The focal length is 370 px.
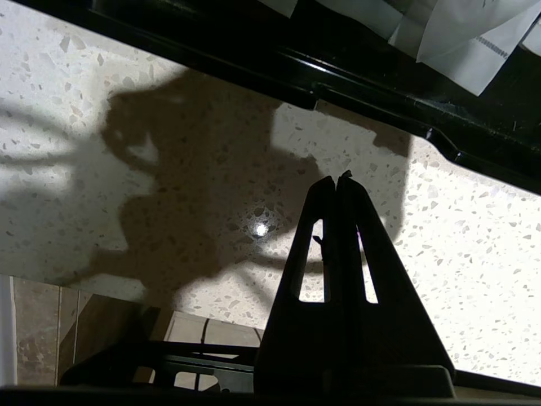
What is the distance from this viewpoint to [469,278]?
194mm

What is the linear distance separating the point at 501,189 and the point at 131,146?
171 millimetres

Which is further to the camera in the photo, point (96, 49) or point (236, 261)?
point (236, 261)

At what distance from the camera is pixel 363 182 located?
0.167 m

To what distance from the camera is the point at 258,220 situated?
0.178 meters

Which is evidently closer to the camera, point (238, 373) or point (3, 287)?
point (238, 373)

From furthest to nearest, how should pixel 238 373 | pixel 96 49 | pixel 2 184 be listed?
1. pixel 238 373
2. pixel 2 184
3. pixel 96 49

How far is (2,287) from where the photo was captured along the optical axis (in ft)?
1.403

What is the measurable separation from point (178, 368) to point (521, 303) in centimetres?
23.5

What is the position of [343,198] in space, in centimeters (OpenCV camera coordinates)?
(2.3, -0.1, 11.5)

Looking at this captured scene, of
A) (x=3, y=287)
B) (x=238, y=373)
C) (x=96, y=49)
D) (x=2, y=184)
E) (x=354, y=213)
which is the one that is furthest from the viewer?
(x=3, y=287)

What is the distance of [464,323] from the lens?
8.29 inches

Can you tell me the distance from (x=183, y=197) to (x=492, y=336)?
202mm

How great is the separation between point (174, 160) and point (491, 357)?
226mm

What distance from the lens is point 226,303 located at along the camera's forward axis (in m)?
0.203

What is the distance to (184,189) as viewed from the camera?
0.171 metres

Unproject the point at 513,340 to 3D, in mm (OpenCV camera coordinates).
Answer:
(154, 87, 216)

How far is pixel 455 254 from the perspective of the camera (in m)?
0.186

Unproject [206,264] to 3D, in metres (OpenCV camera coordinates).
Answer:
(-0.033, 0.032, 0.192)

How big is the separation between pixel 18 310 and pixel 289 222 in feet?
1.377

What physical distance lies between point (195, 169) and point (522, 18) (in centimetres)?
13.6

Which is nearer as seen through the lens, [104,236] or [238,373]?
[104,236]

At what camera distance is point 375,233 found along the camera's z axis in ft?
0.337
